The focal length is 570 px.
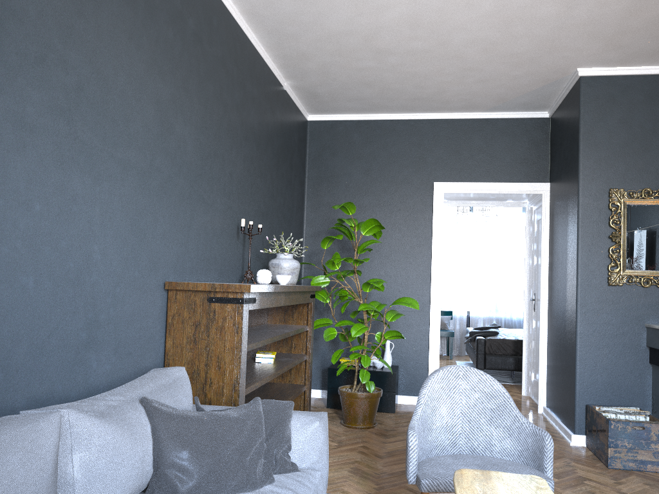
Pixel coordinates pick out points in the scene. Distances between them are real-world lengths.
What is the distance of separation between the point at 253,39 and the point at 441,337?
720cm

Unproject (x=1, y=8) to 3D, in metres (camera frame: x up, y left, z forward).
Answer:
(0.77, 1.02, 1.77)

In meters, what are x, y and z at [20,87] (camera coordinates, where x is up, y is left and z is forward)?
(0.55, 1.01, 1.86)

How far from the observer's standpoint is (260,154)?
4.51 metres

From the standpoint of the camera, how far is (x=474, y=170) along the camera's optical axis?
5.84m

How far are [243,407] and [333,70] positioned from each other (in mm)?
3367

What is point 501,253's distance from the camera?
33.3 feet

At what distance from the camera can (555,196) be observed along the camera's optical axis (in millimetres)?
5431

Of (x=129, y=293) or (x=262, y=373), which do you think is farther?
(x=262, y=373)

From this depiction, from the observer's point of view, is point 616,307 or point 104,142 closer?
point 104,142

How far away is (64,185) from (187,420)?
97cm

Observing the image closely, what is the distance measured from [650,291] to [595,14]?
2.13 meters

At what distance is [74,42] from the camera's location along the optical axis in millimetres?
2137

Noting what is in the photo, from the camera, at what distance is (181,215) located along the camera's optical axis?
3.10 metres

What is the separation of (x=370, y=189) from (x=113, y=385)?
4.00m

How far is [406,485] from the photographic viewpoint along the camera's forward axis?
3420 mm

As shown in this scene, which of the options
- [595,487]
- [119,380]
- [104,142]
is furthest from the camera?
[595,487]

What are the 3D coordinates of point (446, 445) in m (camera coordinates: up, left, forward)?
(-0.90, -0.56, 2.70)

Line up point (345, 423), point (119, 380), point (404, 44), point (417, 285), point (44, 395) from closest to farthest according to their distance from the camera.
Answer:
point (44, 395)
point (119, 380)
point (404, 44)
point (345, 423)
point (417, 285)

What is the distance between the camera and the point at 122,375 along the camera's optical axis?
2.54m

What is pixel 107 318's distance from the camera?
240 cm

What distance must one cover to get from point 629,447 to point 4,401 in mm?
3787
